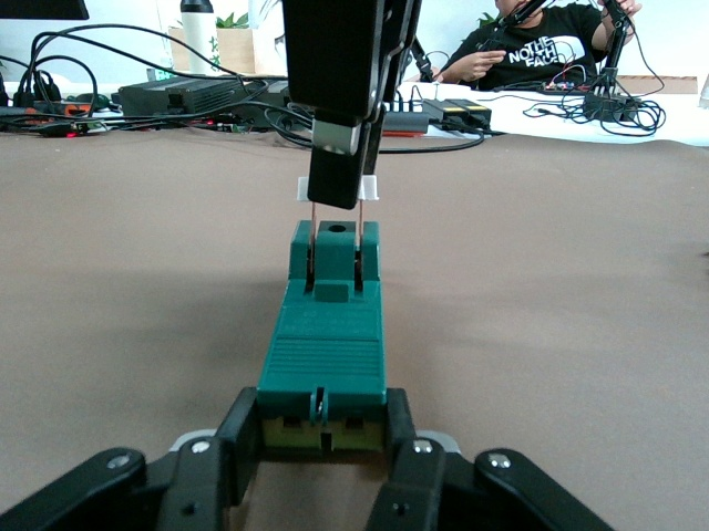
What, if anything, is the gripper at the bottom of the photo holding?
A green plastic connector-like part.

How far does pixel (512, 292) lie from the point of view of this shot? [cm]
24.7 centimetres

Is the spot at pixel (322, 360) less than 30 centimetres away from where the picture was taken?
yep

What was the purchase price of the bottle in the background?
The photo cannot show its price.

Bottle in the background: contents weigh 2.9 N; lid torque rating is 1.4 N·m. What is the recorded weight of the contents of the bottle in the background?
The contents of the bottle are recorded as weighing 2.9 N.

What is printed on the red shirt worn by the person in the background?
The shirt is black rather than red, and it bears white lettering.

